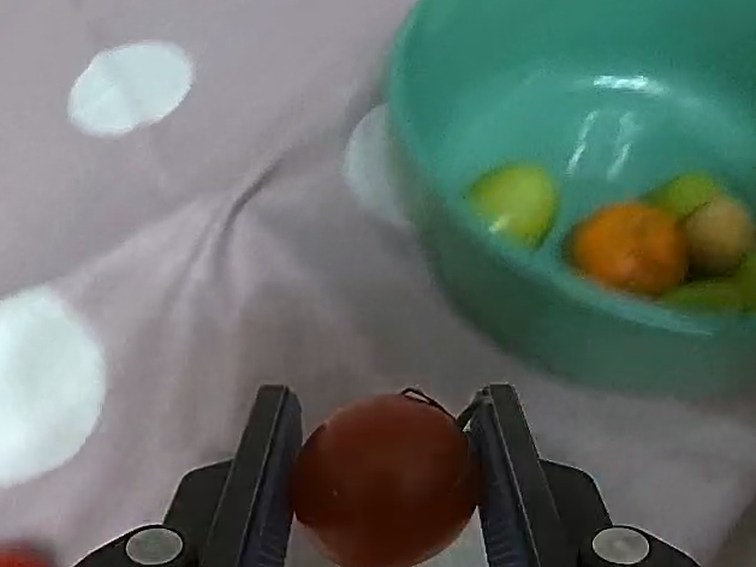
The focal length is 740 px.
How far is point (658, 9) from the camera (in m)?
0.319
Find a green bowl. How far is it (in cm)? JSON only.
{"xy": [609, 64], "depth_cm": 33.5}
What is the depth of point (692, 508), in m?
0.209
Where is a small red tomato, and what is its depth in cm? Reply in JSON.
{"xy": [390, 476], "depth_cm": 10.0}
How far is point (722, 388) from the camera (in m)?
0.229
